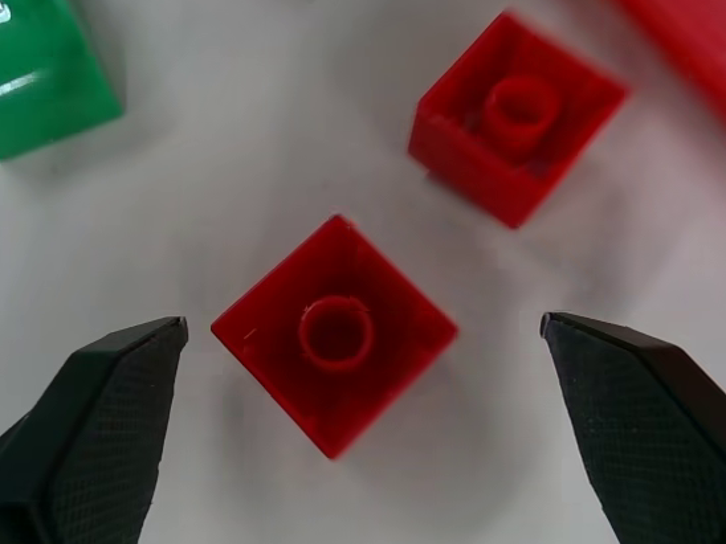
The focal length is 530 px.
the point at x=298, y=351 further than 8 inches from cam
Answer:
nope
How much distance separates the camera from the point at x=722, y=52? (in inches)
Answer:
4.4 inches
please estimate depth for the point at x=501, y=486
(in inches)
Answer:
4.3 inches
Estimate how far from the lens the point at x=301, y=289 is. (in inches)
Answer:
3.9 inches
